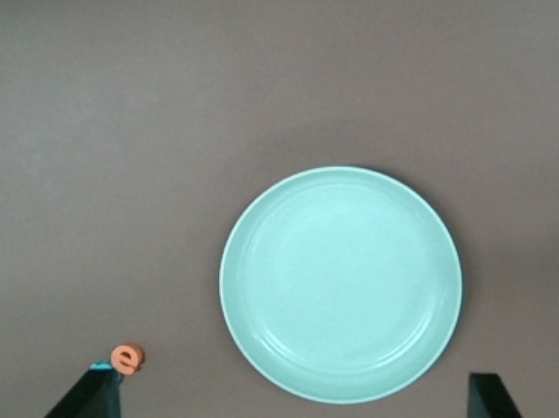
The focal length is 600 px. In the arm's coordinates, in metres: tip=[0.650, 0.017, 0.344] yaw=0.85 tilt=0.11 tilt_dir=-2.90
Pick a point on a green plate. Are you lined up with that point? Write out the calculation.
Green plate: pixel (340, 281)
Where the gripper would land: (359, 218)
Offset right in the picture ≈ -0.016 m
Offset up in the picture ≈ -0.054 m
Picture right, in the arm's axes = (cos(yaw), sin(yaw)) = (cos(0.85), sin(0.85)) = (0.660, 0.751)
Picture up, in the arm's axes = (-sin(yaw), cos(yaw)) = (-0.751, 0.660)
Move = offset right * picture right + offset up * picture up = -0.016 * (0.660, 0.751) + (-0.054) * (-0.751, 0.660) = (0.030, -0.048) m
Goal = tip + move = (0.650, 0.017) + (0.030, -0.048) = (0.680, -0.031) m
Distance to move = sqrt(0.030^2 + (-0.048)^2) = 0.057 m
Lined up (within 0.02 m)? 0.057 >= 0.02, so no
